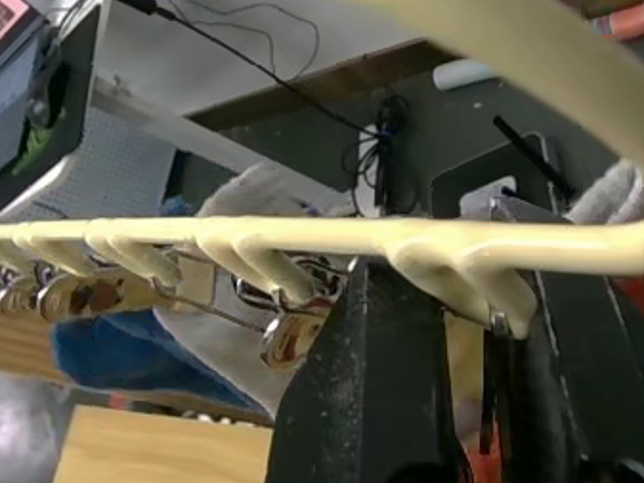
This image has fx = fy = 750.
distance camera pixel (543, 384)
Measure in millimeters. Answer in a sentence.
Pixel (543, 384) lies at roughly 69 mm from the camera.
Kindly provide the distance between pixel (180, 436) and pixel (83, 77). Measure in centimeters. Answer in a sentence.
Going straight from pixel (180, 436) to pixel (83, 77) covers 63.0 cm.
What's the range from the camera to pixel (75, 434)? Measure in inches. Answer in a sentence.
Measured from the camera, pixel (75, 434) is 24.7 in away.
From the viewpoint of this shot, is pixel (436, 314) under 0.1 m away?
yes
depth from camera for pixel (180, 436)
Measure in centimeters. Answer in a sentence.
The distance between the lens and pixel (180, 436) is 53.1 cm.
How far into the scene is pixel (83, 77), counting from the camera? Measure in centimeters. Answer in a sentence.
Along the camera's viewing axis, pixel (83, 77) is 100.6 cm out.
